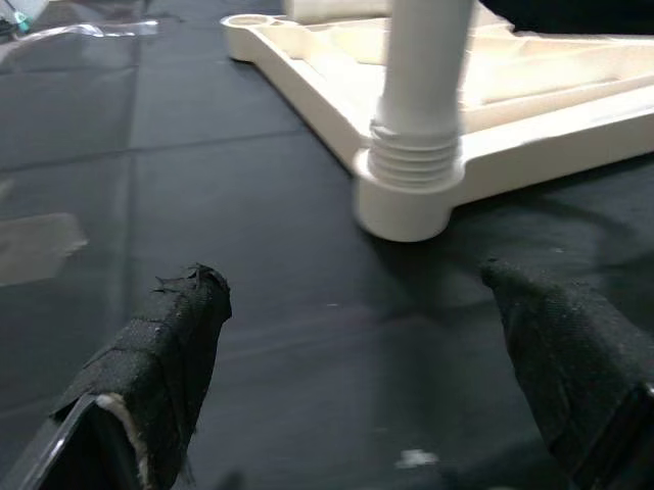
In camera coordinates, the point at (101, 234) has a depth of 248 millimeters.
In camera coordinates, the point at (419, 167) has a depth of 205 millimeters.
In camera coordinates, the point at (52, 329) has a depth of 194 millimeters.
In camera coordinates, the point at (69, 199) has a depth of 275 millimeters.
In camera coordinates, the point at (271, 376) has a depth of 173 millimeters.
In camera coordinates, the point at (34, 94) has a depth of 418 millimeters.
